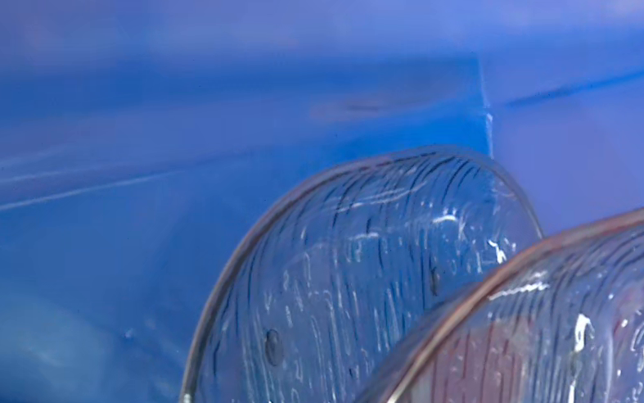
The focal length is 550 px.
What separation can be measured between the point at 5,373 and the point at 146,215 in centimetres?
4.0

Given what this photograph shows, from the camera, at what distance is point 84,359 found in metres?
0.108

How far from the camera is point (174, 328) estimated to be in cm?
12.1

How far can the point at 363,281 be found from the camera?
150mm

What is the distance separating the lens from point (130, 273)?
0.377 feet

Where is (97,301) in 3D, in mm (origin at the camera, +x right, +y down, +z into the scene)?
(-47, 20, 110)

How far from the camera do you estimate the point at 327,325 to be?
144mm

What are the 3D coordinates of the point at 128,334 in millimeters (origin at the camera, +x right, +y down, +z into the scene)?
(-42, 27, 114)

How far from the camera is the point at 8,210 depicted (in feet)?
0.328

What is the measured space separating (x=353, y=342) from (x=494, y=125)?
0.306 ft

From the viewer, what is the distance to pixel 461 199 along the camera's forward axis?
0.542 feet

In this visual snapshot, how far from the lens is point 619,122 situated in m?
0.172

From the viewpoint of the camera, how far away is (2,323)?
0.324ft

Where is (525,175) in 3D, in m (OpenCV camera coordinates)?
(0.069, -0.007, 0.196)
